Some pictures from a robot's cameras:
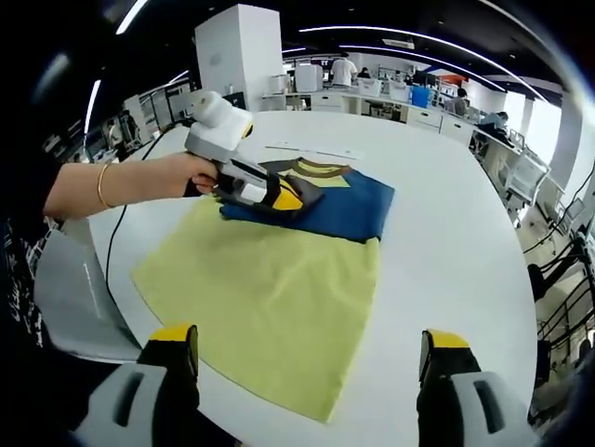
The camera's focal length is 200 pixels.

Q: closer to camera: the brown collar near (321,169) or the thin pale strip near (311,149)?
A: the brown collar
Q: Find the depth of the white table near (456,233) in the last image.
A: 27.2 cm
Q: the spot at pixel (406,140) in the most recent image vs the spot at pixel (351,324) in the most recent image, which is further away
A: the spot at pixel (406,140) in the most recent image
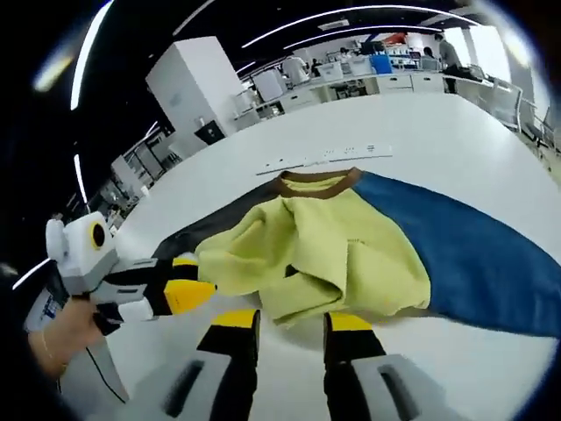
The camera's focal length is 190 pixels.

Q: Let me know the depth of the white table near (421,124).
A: 31.1 cm
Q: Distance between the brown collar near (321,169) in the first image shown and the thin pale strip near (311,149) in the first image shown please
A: 14.0 cm
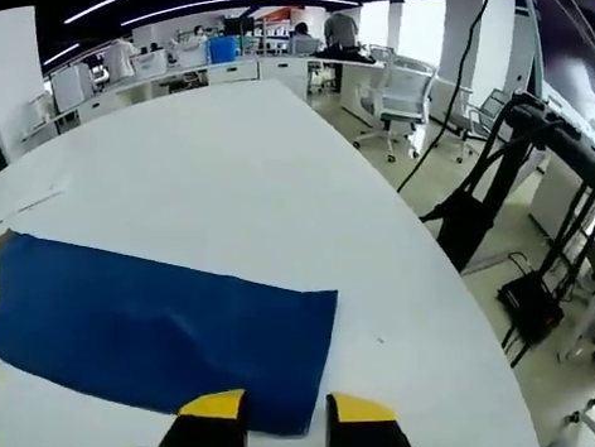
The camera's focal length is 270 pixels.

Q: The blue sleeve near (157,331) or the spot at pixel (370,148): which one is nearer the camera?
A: the blue sleeve near (157,331)
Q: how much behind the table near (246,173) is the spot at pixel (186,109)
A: 27.8 cm
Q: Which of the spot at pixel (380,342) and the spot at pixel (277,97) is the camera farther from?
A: the spot at pixel (277,97)
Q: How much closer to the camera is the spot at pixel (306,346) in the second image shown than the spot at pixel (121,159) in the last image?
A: 22.4 cm
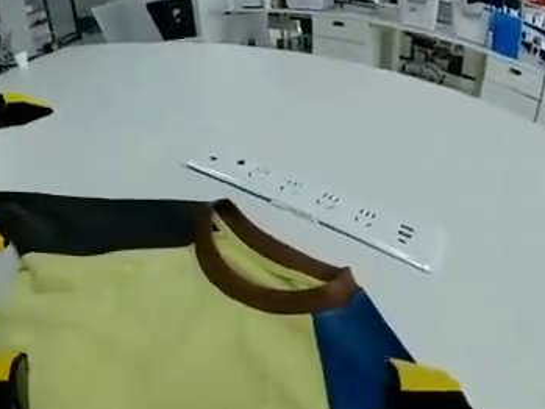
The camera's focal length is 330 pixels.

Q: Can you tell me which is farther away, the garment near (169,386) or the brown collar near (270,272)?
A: the brown collar
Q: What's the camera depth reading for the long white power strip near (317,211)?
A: 32.4 cm
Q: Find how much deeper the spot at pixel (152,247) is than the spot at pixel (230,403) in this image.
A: 10.2 cm
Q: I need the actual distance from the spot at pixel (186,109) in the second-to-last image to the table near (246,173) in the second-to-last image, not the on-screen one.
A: 41.6 cm
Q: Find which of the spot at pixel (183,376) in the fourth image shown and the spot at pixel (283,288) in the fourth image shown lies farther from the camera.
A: the spot at pixel (283,288) in the fourth image shown
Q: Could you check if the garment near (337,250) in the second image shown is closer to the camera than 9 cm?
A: no
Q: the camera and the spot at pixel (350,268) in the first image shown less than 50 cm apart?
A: yes
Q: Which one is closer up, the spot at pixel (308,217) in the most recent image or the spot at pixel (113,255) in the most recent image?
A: the spot at pixel (113,255) in the most recent image
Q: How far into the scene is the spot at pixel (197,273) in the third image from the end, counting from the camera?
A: 17.5 cm
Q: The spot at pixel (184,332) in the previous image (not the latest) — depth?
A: 14.0 cm
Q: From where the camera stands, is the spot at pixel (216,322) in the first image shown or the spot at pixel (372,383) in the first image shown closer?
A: the spot at pixel (372,383) in the first image shown
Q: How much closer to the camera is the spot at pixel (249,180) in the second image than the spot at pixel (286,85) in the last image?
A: 22.1 cm
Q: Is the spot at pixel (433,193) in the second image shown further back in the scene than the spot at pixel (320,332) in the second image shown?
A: yes
